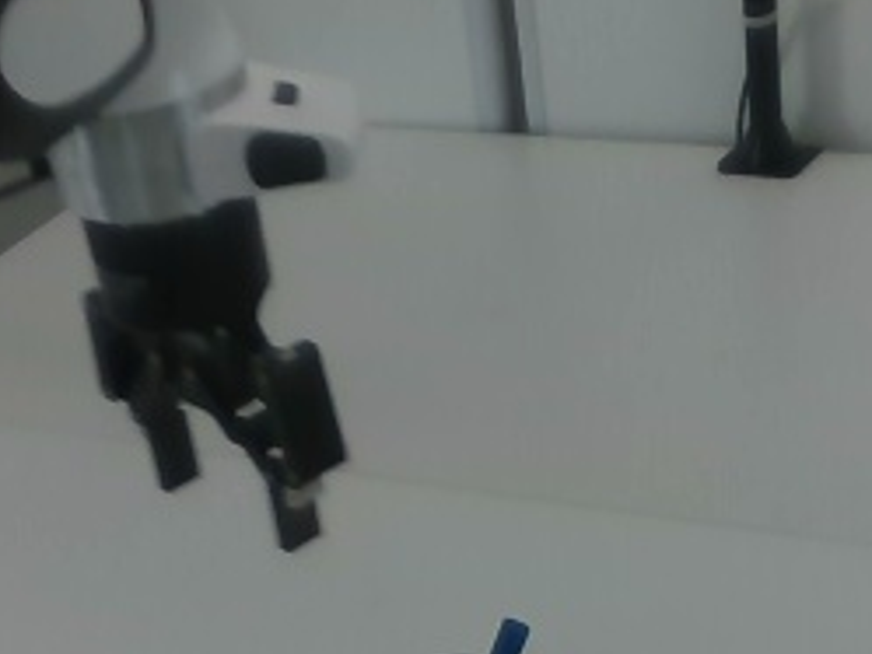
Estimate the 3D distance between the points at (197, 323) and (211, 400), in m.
0.04
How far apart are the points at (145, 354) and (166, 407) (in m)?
0.06
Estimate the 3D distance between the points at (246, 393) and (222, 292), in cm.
5.5
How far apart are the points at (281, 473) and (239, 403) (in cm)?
3.7
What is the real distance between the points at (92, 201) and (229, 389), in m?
0.10
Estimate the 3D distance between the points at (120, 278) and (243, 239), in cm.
5.4
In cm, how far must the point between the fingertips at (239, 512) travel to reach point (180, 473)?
4.4
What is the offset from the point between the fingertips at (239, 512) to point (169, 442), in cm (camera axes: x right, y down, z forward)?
-3.5, -3.4, 1.3
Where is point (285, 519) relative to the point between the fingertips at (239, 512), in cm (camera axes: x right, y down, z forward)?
2.5, 0.5, -4.7
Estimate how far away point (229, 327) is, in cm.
90.7
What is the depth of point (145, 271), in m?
0.89
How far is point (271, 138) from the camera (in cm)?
85.5
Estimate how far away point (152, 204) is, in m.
0.86
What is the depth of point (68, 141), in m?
0.85
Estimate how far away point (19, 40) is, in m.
0.75
